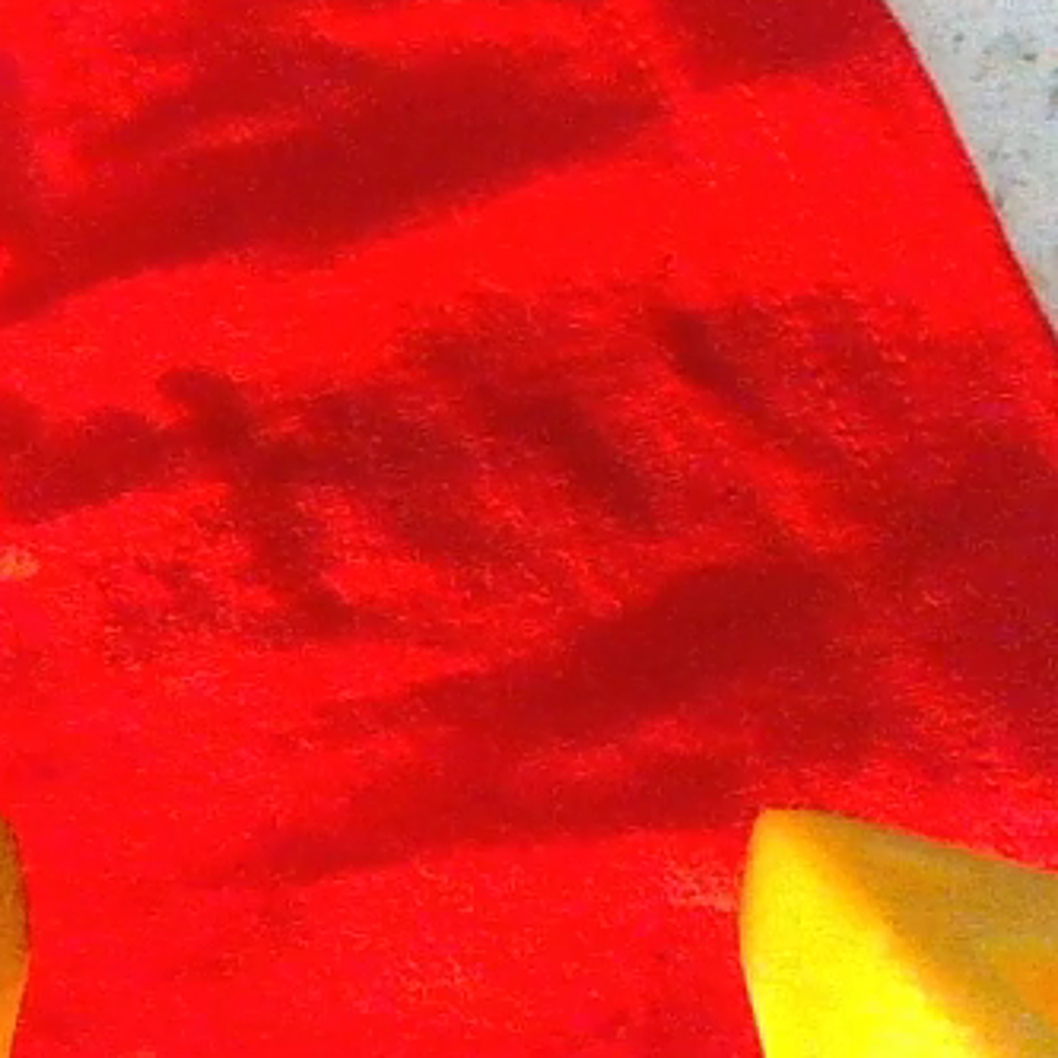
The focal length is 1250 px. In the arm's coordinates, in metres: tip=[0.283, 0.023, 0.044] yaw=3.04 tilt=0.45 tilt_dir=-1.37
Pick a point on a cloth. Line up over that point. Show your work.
Cloth: at (185, 258)
Spot straight below the gripper: (426, 748)
Offset right in the picture: about -0.023 m
Offset up in the picture: about 0.050 m
Picture right, in the arm's axes = (cos(yaw), sin(yaw)) = (cos(3.04), sin(3.04)) = (-0.995, 0.101)
Picture up, in the arm's axes = (-sin(yaw), cos(yaw)) = (-0.101, -0.995)
Move = offset right * picture right + offset up * picture up = -0.023 * (-0.995, 0.101) + 0.050 * (-0.101, -0.995) = (0.018, -0.052) m
Goal = tip + move = (0.283, 0.023) + (0.018, -0.052) = (0.301, -0.029) m
Distance to move = sqrt(0.018^2 + (-0.052)^2) = 0.055 m
Lined up before moving (within 0.02 m)? 0.055 >= 0.02, so no
